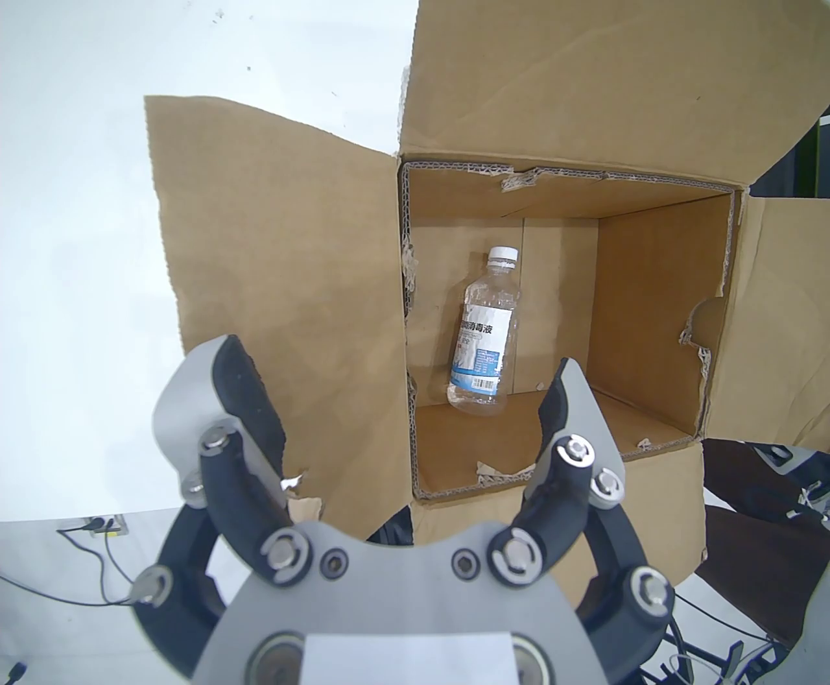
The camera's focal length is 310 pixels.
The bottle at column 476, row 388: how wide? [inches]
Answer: approximately 2.2 inches
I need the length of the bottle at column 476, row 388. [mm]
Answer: approximately 181 millimeters
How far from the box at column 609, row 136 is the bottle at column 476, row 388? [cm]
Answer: approximately 23.2 centimeters
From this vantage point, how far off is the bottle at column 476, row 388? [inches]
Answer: approximately 12.8 inches
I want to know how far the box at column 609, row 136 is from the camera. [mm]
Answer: approximately 181 millimeters
